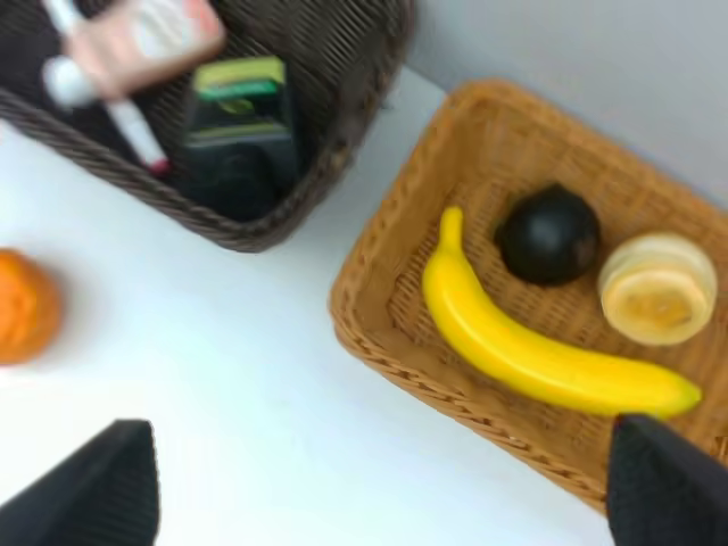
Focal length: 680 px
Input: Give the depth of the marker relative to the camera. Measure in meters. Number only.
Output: 0.443
